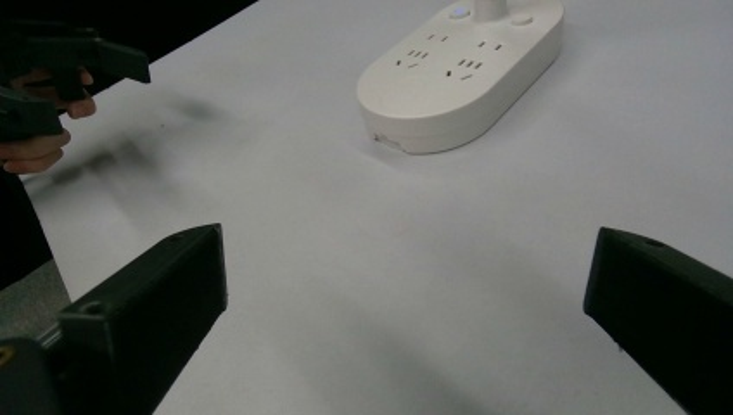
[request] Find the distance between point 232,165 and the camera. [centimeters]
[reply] 30.0cm.
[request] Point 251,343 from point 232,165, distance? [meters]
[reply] 0.157m.
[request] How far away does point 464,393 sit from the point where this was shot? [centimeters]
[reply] 15.0cm.
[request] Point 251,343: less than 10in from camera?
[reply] Yes.
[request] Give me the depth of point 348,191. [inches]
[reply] 9.6in.
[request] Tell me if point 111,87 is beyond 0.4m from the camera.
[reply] Yes.
